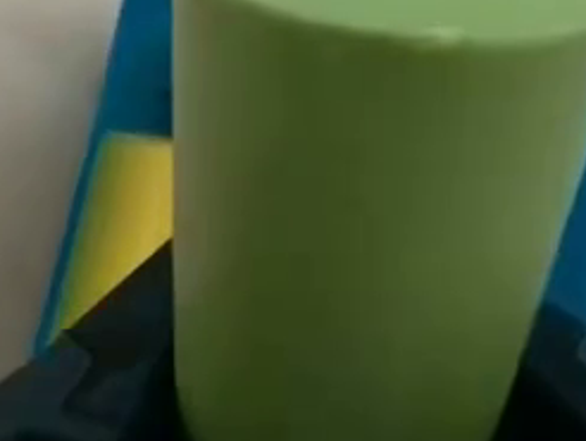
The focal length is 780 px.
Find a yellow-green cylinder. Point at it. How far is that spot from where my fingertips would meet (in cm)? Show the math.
Where the fingertips would meet: pixel (283, 274), depth ≈ 10.9 cm
Yellow-green cylinder: pixel (399, 196), depth ≈ 5.4 cm
Forward = object depth − fingertip depth = 5.4 − 10.9 = -5.5 cm
Right of the fingertips ≈ 0.3 cm
Down from the fingertips ≈ -1.5 cm
Distance = √(forward² + right² + down²) = √((-5.5)² + 0.3² + (-1.5)²) = 5.7 cm
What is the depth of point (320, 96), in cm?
5.2
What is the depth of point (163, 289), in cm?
8.5
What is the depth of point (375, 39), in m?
0.049
